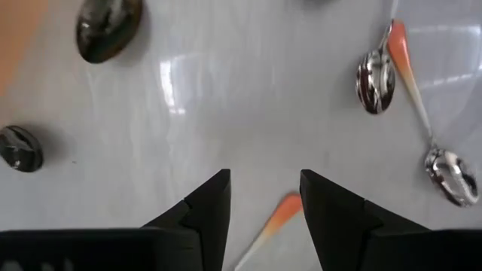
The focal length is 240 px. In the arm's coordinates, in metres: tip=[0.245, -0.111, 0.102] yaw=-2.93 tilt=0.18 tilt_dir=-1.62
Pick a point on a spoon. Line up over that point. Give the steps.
Spoon: pixel (450, 175)
Going straight down, the gripper lands at: (250, 138)
Offset right in the picture ~ 0.180 m
Offset up in the picture ~ -0.034 m
Picture right, in the arm's axes = (cos(yaw), sin(yaw)) = (cos(-2.93), sin(-2.93)) = (-0.978, -0.210)
Picture up, in the arm's axes = (-sin(yaw), cos(yaw)) = (0.210, -0.978)
Move = offset right * picture right + offset up * picture up = 0.180 * (-0.978, -0.210) + (-0.034) * (0.210, -0.978) = (-0.183, -0.005) m
New position = tip + move = (0.245, -0.111) + (-0.183, -0.005) = (0.062, -0.116) m
Length of the move = sqrt((-0.183)**2 + (-0.005)**2) = 0.183 m
Lined up before the move (within 0.02 m)? 0.183 >= 0.02, so no
